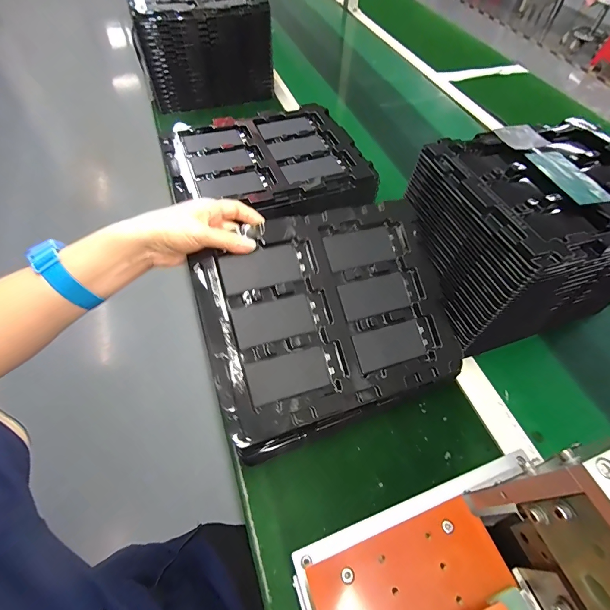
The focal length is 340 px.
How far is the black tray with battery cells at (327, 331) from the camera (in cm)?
38.4
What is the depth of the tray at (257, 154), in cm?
50.6
